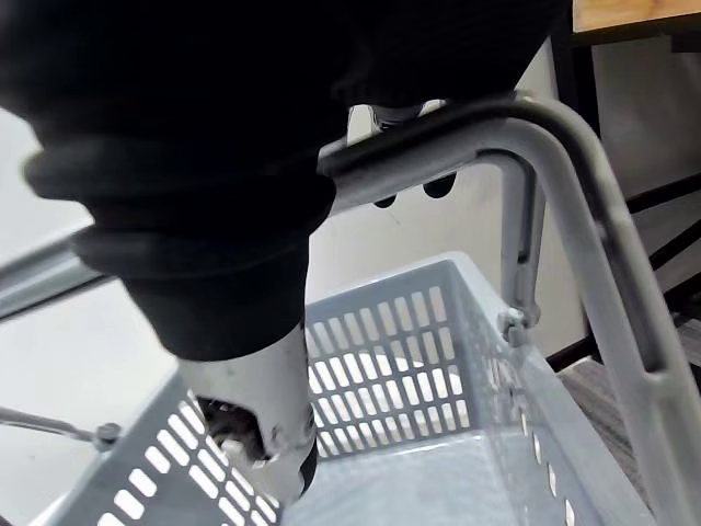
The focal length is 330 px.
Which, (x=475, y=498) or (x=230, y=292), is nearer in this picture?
(x=230, y=292)

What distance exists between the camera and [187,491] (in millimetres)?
284

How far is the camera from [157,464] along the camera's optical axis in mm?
271

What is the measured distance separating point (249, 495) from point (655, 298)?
357 millimetres

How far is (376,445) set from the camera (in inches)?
14.38

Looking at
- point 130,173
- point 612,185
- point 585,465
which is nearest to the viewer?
point 130,173

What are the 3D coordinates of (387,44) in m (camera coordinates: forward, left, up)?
(0.065, -0.009, 0.046)

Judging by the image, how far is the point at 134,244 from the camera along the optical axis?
7.1cm

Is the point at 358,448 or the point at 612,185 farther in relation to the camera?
the point at 358,448

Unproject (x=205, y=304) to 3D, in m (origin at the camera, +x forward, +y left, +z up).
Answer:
(0.085, 0.035, -0.007)

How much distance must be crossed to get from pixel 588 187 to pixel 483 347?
115 millimetres

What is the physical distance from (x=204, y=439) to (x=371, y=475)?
17.5cm

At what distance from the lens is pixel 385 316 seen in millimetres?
313

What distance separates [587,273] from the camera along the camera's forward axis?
0.083 metres

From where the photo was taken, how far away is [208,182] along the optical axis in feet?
0.206

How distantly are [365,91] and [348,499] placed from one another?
14.85 inches

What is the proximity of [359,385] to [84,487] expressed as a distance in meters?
0.230

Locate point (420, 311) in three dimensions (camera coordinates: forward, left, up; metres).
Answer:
(0.309, -0.074, -0.034)

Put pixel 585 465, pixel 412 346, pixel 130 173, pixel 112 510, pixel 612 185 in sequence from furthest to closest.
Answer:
pixel 412 346, pixel 112 510, pixel 585 465, pixel 612 185, pixel 130 173

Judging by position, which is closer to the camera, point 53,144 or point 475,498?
point 53,144

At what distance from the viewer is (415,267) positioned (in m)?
0.297

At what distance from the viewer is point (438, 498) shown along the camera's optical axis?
0.308 metres

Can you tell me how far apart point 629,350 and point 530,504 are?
114mm
